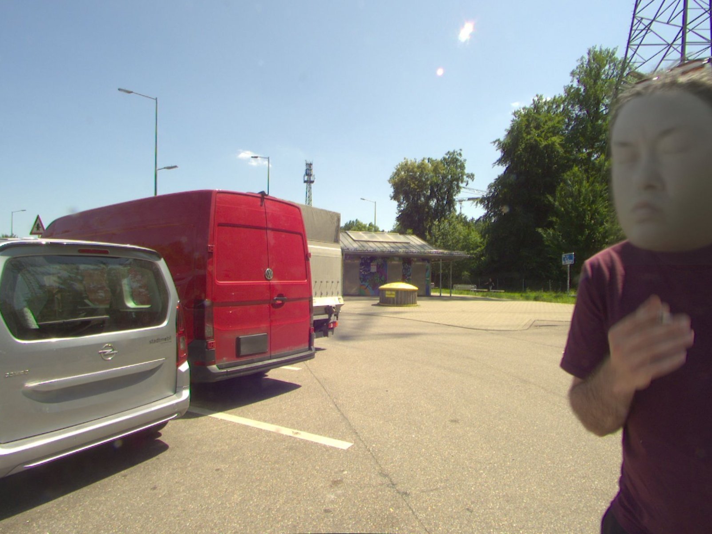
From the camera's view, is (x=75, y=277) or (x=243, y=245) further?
(x=243, y=245)

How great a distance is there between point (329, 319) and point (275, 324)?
142 inches

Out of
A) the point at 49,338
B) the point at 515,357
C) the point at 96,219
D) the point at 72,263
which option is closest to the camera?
the point at 49,338

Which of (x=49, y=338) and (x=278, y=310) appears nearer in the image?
(x=49, y=338)

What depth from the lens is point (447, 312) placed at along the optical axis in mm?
18498

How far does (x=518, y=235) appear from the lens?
52.6 meters

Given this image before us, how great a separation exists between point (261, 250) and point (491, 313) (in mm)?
14621

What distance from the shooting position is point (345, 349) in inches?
370

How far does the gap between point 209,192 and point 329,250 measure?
4396 mm

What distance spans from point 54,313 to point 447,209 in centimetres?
6583

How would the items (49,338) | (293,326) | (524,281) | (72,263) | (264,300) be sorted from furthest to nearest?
(524,281), (293,326), (264,300), (72,263), (49,338)

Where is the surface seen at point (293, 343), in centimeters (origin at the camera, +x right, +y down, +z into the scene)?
(-84, 98, 580)

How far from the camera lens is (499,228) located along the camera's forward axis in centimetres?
5101

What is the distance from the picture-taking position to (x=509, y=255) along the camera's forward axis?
51631 millimetres

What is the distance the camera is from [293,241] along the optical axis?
235 inches

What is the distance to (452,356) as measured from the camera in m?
8.66

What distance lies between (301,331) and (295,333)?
13cm

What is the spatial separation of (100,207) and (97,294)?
3813mm

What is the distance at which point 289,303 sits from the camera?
5.79 m

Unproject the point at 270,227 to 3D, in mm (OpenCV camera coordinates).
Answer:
(-1097, -485, 5557)

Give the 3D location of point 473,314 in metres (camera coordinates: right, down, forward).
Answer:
(4.77, 1.85, 17.88)

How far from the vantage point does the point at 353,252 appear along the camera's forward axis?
27.3m

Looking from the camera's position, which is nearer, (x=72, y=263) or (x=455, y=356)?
(x=72, y=263)
